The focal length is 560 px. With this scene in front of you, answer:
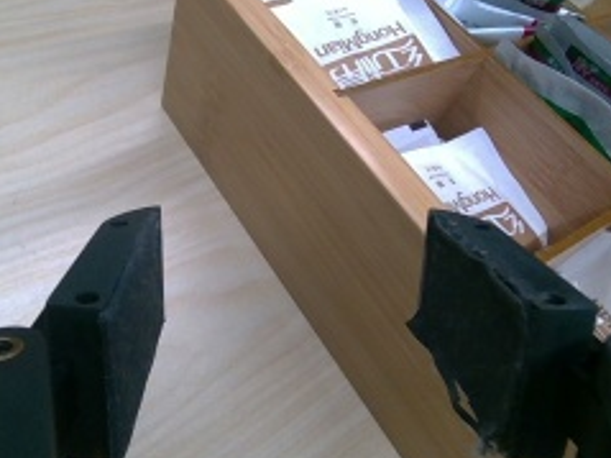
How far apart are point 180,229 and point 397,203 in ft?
0.313

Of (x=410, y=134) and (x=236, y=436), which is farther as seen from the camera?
(x=410, y=134)

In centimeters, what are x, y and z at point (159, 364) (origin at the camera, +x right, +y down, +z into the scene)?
(-4.8, 4.4, 17.8)

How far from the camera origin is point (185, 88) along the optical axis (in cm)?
22.2

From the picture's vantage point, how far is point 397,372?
17.2 centimetres

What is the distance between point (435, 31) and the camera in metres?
0.210

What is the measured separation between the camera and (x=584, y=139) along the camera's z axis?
0.623 ft

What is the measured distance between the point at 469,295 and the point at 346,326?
0.100 meters

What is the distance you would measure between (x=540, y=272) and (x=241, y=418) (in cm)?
12.1

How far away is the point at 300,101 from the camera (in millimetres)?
166

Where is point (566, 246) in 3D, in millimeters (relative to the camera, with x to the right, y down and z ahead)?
(77, 5, 174)

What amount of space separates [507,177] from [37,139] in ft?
0.596

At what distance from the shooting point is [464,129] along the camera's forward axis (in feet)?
0.715

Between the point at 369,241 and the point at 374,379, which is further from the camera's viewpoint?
the point at 374,379

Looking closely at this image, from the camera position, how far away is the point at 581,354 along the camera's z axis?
0.076m

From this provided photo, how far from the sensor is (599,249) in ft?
0.624

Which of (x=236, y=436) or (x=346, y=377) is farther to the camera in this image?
(x=346, y=377)

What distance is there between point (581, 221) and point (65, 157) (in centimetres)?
19.0

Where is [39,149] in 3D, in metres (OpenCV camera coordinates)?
(-0.106, -0.032, 0.211)

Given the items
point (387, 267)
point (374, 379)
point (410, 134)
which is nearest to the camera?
point (387, 267)

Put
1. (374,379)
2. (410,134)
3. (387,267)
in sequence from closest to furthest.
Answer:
(387,267)
(374,379)
(410,134)

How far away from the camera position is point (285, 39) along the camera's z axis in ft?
0.569

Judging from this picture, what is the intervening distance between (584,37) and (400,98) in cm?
7.6
